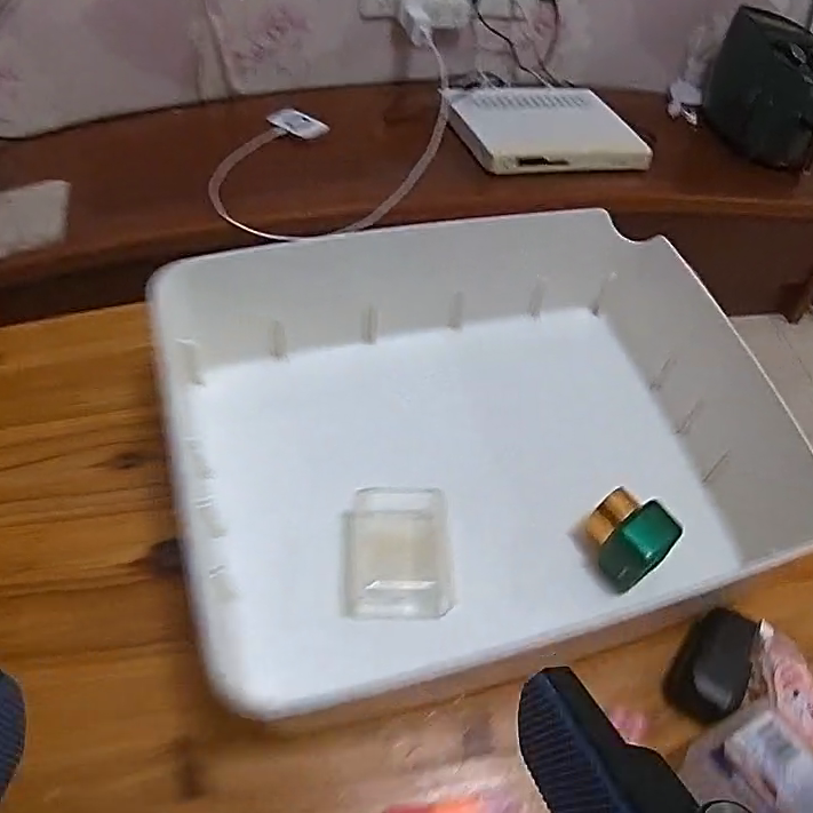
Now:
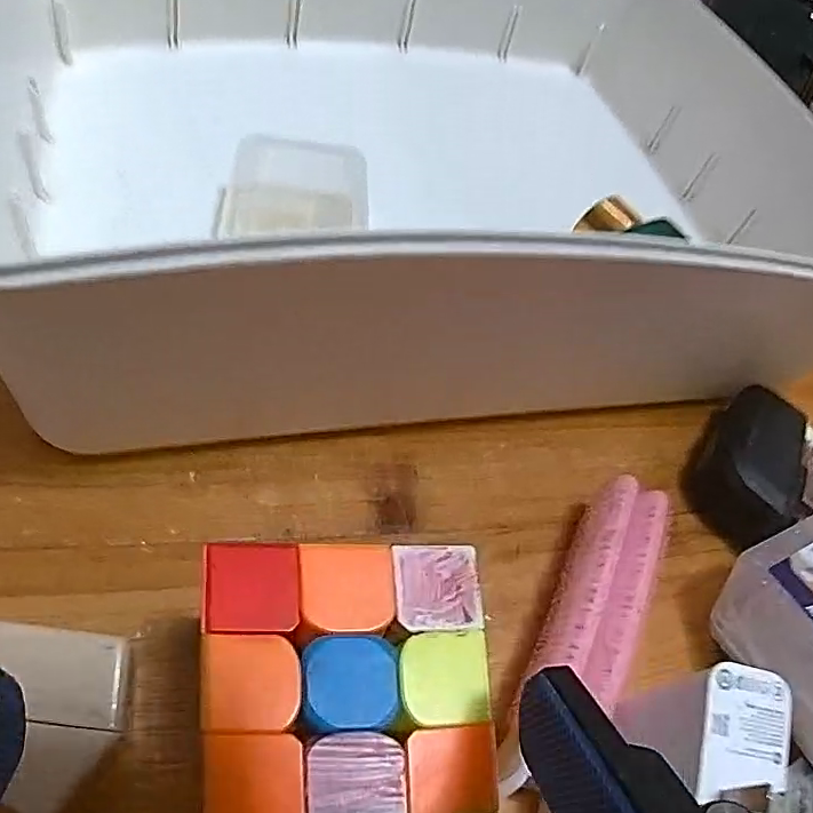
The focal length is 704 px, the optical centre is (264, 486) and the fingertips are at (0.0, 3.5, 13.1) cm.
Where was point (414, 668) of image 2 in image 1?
out of view
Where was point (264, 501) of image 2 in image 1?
[398, 746]
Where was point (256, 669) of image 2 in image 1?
out of view
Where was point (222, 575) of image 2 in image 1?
out of view
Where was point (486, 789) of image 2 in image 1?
out of view
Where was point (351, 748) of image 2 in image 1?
out of view
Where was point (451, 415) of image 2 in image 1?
[509, 679]
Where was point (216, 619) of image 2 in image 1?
out of view
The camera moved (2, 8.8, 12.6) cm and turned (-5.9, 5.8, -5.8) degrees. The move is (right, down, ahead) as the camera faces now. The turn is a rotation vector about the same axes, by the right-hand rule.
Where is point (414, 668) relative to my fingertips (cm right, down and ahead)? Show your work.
In image 1: out of view, so can't triangulate
Estimated depth ≈ 12.2 cm
Right of the camera ≈ 2.7 cm
Down from the camera ≈ 3.3 cm
From the fingertips = (right, down, depth) − fingertips = (2.7, 3.3, 12.2) − (0.0, 3.5, 13.1) = (2.7, -0.2, -0.9) cm
If I closed now, would that point be between the fingertips? maybe
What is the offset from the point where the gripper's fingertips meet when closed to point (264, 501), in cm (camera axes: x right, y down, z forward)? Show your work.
In image 1: (398, 746)
Lens distortion: too large to triangulate
Estimated depth ≈ 19.2 cm
Right of the camera = (x − centre x) × depth ÷ focal length = (264 − 264) × 19.2 ÷ 704 = 0.0 cm
Down from the camera = (y − centre y) × depth ÷ focal length = (501 − 486) × 19.2 ÷ 704 = 0.4 cm
From the fingertips = (right, down, depth) − fingertips = (0.0, 0.4, 19.2) − (0.0, 3.5, 13.1) = (0.0, -3.1, 6.1) cm
If I closed now, would that point be between the fingertips? no
